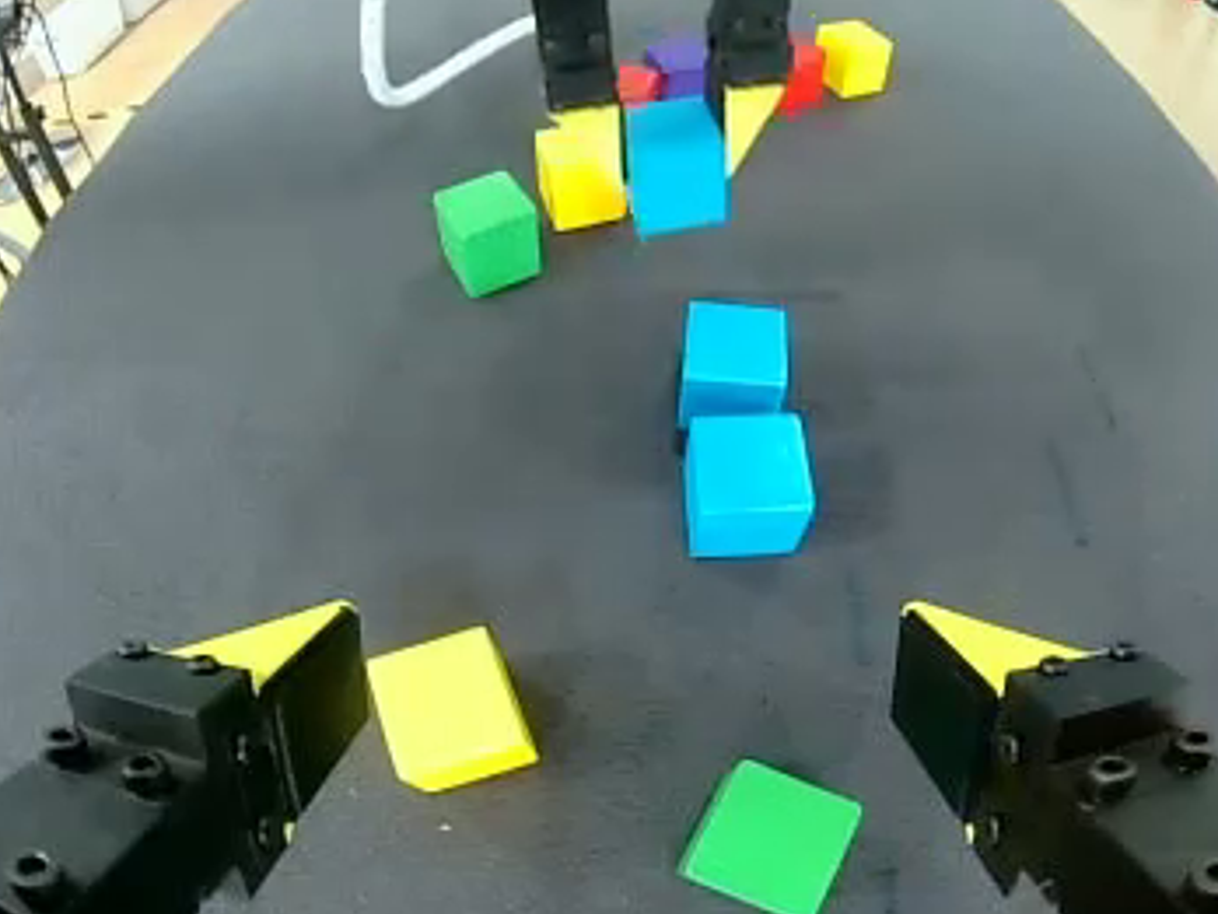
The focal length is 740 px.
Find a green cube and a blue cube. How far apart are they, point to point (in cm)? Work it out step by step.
Green cube: at (768, 845), depth ≈ 12.8 cm
Blue cube: at (747, 478), depth ≈ 18.9 cm
Difference across the image ≈ 7.0 cm
Depth difference = 18.9 - 12.8 = 6.1 cm
Straight-line distance = √(difference across the image² + depth difference²) = √(7.0² + 6.1²) = 9.3 cm
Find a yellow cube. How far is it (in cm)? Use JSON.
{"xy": [442, 695], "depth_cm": 14.7}
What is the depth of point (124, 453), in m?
0.213
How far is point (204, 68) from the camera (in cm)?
39.5
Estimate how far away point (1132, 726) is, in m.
0.061
